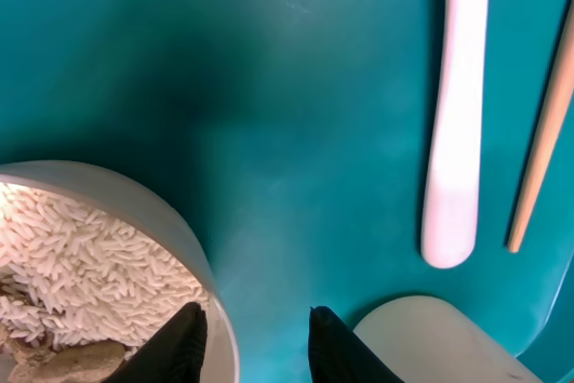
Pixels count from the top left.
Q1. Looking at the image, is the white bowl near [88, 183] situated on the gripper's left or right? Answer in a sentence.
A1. Relative to my fingers, the white bowl near [88, 183] is on my left.

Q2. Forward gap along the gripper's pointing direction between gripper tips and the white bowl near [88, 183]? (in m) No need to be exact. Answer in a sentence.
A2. The forward offset of the white bowl near [88, 183] from the gripper's fingertips along the gripper's axis is 0.02 m.

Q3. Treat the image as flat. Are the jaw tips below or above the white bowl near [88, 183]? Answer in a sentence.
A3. In the image, the jaw tips are below the white bowl near [88, 183].

